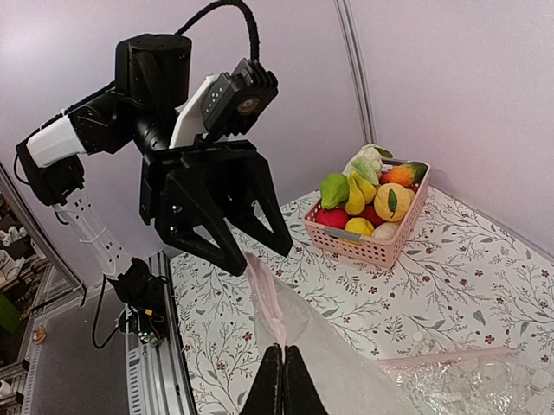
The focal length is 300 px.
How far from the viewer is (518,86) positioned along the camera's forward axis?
375 mm

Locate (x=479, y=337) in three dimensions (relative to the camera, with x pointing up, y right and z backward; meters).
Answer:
(-0.212, 0.325, -0.366)

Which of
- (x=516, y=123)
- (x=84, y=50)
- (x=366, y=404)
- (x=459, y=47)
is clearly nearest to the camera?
(x=366, y=404)

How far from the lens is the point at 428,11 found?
473mm

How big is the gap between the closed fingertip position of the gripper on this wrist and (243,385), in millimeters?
423

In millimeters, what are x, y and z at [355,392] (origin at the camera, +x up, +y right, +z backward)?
(-271, 112, -360)

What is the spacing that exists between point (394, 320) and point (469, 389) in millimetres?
180

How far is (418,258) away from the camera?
21.42 inches

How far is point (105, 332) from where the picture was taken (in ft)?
1.97

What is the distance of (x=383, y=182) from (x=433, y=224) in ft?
0.50

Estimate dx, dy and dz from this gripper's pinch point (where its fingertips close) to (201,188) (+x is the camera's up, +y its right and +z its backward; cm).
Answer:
(6.5, -5.3, -10.2)

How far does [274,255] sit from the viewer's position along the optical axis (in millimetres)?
681

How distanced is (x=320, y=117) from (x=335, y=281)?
1.592 ft

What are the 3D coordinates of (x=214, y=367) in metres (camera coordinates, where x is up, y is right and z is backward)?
(-0.292, -0.116, -0.473)

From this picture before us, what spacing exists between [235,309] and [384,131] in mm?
653

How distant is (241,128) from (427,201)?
0.61 m

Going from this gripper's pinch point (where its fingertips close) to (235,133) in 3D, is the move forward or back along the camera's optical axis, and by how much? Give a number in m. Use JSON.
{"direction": "forward", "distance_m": 0.111}

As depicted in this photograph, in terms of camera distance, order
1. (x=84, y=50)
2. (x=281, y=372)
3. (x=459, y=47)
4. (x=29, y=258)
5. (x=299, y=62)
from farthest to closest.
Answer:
1. (x=29, y=258)
2. (x=299, y=62)
3. (x=84, y=50)
4. (x=459, y=47)
5. (x=281, y=372)

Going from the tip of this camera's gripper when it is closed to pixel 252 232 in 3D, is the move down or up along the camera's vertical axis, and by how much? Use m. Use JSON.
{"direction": "up", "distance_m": 0.031}

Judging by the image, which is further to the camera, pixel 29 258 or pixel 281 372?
pixel 29 258

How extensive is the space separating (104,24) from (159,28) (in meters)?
0.14

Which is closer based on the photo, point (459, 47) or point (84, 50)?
point (459, 47)

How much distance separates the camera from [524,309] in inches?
14.30

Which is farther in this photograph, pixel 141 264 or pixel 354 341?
pixel 141 264

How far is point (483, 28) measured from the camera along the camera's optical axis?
1.252 ft

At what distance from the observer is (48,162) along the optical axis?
36.0cm

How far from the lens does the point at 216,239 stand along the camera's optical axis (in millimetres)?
188
